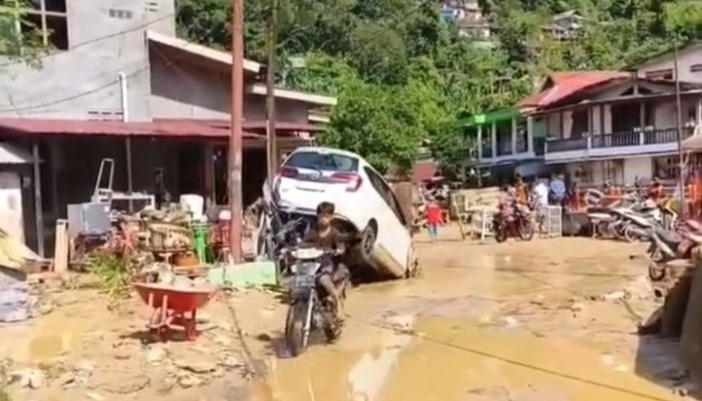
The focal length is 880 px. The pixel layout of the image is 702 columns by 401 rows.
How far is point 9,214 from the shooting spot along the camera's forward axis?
15.7 metres

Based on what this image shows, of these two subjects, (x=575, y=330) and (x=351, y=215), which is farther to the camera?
(x=351, y=215)

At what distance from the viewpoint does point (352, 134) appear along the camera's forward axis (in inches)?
1245

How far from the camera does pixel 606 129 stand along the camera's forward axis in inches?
1545

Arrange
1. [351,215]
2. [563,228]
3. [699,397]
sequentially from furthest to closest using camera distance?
[563,228] → [351,215] → [699,397]

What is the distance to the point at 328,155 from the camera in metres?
14.0

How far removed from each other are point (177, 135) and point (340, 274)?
851 centimetres

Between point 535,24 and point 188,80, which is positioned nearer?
point 188,80

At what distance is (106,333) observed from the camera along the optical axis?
9.93m

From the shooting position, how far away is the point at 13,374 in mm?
7852

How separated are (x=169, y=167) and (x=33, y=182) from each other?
11.0 ft

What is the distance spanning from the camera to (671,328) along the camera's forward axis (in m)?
8.99

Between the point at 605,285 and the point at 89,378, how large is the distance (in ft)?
28.9

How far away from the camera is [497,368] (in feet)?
27.1

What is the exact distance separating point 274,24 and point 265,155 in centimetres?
335

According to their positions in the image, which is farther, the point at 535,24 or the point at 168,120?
the point at 535,24

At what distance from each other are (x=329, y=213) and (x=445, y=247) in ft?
45.8

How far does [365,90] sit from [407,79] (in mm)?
24108

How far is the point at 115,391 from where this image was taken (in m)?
7.51

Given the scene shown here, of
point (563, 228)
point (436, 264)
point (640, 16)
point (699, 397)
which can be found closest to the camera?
point (699, 397)

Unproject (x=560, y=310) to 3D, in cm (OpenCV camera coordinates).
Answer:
(277, 145, 1158)

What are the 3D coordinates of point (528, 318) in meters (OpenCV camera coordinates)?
(2.24, 1.49, 11.09)

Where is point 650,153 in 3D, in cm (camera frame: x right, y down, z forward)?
(1262, -197, 3691)
